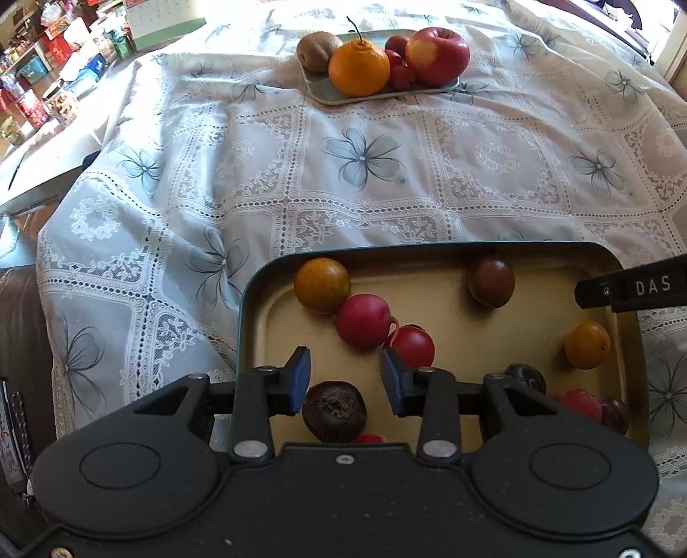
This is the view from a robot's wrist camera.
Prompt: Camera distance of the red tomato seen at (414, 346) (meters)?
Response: approx. 0.194 meters

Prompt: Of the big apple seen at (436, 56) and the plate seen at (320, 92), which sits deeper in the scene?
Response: the plate

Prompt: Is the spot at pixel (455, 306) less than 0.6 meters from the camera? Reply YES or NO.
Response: YES

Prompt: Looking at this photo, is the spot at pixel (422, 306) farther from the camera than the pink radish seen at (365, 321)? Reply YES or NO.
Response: YES

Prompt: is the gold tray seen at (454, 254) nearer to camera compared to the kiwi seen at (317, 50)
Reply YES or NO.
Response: YES

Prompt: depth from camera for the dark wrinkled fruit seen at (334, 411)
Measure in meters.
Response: approx. 0.181 meters

